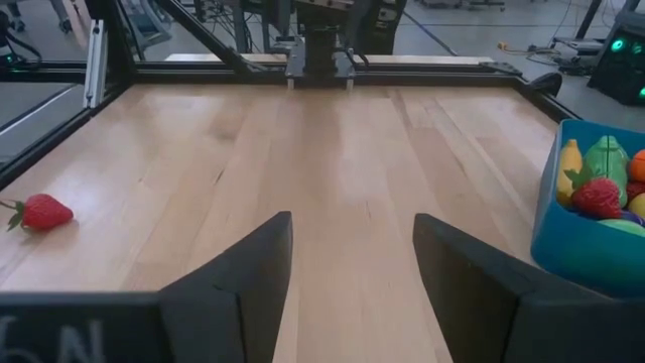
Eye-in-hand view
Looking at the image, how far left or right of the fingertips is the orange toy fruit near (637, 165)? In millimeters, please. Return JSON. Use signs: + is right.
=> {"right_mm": 298}
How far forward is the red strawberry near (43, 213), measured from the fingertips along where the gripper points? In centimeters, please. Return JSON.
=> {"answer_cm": 17.2}
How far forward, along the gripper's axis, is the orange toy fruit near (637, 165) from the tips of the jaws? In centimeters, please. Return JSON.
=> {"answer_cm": 20.6}
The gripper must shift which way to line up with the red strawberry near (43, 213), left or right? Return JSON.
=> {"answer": "left"}
